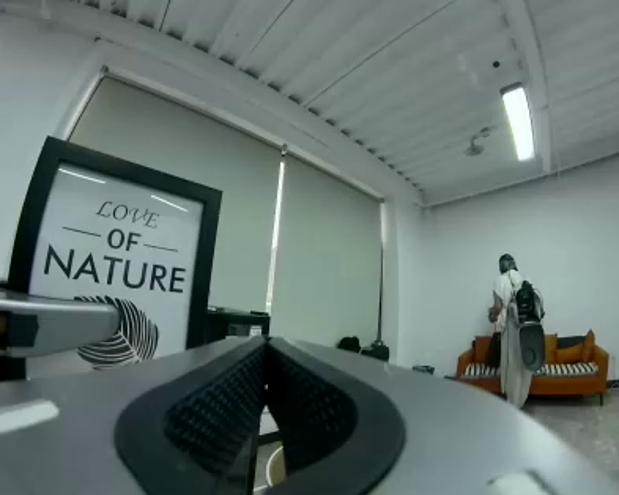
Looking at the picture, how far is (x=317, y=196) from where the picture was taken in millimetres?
2471

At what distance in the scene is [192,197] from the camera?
189 millimetres

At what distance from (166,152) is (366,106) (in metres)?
1.829

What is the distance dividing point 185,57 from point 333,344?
289.7 centimetres

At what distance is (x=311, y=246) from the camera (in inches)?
91.20

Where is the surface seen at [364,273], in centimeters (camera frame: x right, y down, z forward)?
(65.7, 31.1, 285.5)

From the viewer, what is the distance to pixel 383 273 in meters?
3.110

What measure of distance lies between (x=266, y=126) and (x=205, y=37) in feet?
3.015

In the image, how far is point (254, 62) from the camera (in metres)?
1.546

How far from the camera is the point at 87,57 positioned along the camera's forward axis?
0.890m

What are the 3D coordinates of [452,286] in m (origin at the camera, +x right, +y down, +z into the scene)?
(2.080, 0.580, 3.291)

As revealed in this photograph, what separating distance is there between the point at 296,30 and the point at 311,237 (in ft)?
5.766

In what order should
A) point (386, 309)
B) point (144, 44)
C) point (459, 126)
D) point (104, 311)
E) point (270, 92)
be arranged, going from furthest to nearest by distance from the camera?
point (386, 309)
point (459, 126)
point (270, 92)
point (144, 44)
point (104, 311)

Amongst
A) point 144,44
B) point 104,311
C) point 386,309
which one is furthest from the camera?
point 386,309

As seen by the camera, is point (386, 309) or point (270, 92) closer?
point (270, 92)

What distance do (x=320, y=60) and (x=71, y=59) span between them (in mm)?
1859

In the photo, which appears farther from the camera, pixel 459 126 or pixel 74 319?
pixel 459 126

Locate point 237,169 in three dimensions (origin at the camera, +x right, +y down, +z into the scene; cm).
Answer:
(-60.4, -66.0, 187.1)

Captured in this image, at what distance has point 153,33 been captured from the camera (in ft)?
3.686

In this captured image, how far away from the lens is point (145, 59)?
3.926 ft

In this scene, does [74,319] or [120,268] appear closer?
[74,319]

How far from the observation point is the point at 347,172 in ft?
8.772

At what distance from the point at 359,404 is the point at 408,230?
3.544 m
